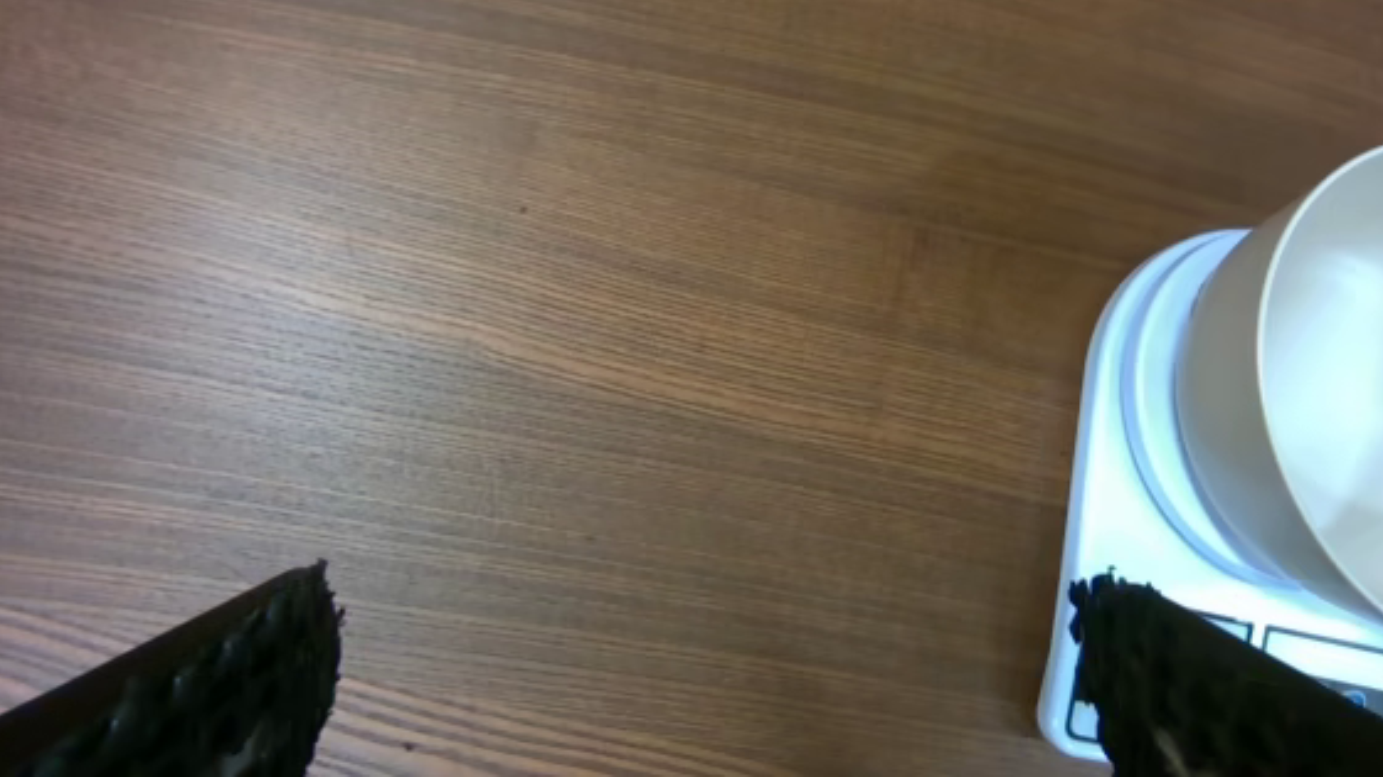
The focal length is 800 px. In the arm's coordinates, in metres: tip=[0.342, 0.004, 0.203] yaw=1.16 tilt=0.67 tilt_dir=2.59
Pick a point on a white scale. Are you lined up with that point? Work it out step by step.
White scale: pixel (1145, 529)
Spot straight below the gripper: (658, 538)
Error right in the image ≈ 0.186 m
Error up in the image ≈ 0.005 m
Image right, in the arm's axes = (cos(yaw), sin(yaw)) = (cos(1.16), sin(1.16)) = (0.399, 0.917)
Image up, in the arm's axes = (-sin(yaw), cos(yaw)) = (-0.917, 0.399)
Move = error right × image right + error up × image up = 0.186 × (0.399, 0.917) + 0.005 × (-0.917, 0.399) = (0.070, 0.173) m
New position = tip + move = (0.342, 0.004) + (0.070, 0.173) = (0.412, 0.177) m
Length of the move = √(0.070² + 0.173²) = 0.187 m
Lined up (within 0.02 m)? 0.187 ≥ 0.02, so no
